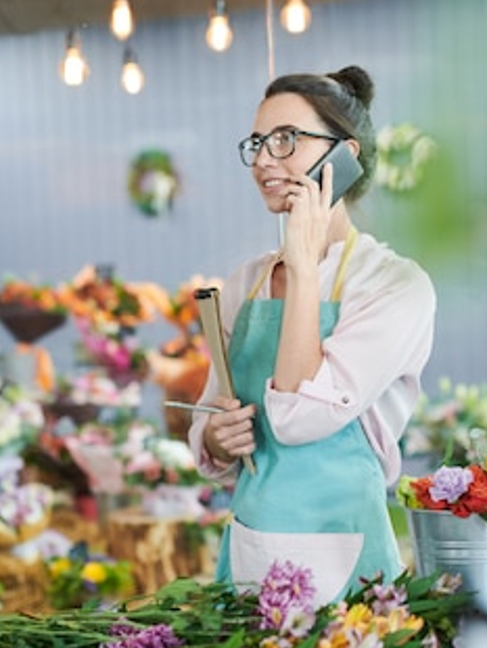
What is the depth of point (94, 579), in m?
5.52
